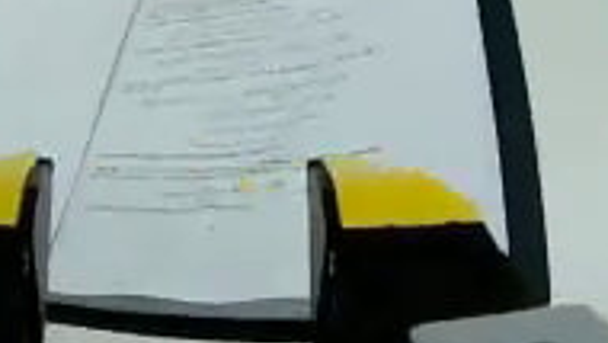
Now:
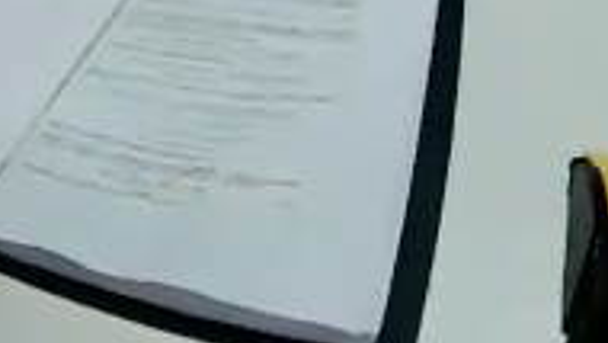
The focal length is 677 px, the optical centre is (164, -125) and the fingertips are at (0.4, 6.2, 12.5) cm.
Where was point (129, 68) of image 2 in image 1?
[163, 73]
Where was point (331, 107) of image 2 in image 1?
[384, 55]
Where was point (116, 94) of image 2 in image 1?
[158, 105]
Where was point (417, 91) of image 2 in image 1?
[469, 12]
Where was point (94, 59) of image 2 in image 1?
[124, 74]
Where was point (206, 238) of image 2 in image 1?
[296, 235]
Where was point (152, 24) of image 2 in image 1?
[173, 19]
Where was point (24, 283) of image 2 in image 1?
[120, 333]
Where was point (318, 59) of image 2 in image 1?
[356, 7]
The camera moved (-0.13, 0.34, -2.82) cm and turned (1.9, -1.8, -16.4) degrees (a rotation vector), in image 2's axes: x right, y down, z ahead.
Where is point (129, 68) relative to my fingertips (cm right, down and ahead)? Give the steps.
Match in image 1: (163, 73)
Lens distortion: small
Corrected for the turn = (163, 73) rotated by (-1.9, 1.8, 16.4) degrees = (124, 92)
Disparity in y = 92 - 68 = 24 px
Pixels from centre = 92 - (-125) = 217 px
Depth = (focal length * move down - pixels from centre * move ahead) / disparity = (677 * 0.34 - 217 * (-2.82)) / 24 = (230.18 - (-611.94)) / 24 = 842.12 / 24 = 35.1 cm
Right of the camera ≈ -1.9 cm
Down from the camera ≈ 10.3 cm
Offset = (right, down, depth) - fingertips = (-1.9, 10.3, 35.1) - (0.4, 6.2, 12.5) = (-2.3, 4.1, 22.6) cm
Between the fingers? no
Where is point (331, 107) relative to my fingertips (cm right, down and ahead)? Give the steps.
Match in image 1: (384, 55)
Lens distortion: significant, but it mostly cancels in the depth
Corrected for the turn = (384, 55) rotated by (-1.9, 1.8, 16.4) degrees = (345, 140)
Disparity in y = 140 - 107 = 33 px
Pixels from centre = 140 - (-125) = 265 px
Depth = (focal length * move down - pixels from centre * move ahead) / disparity = (677 * 0.34 - 265 * (-2.82)) / 33 = (230.18 - (-747.3)) / 33 = 977.48 / 33 = 29.6 cm
Right of the camera ≈ 7.8 cm
Down from the camera ≈ 10.8 cm
Offset = (right, down, depth) - fingertips = (7.8, 10.8, 29.6) - (0.4, 6.2, 12.5) = (7.4, 4.6, 17.1) cm
Between the fingers? no
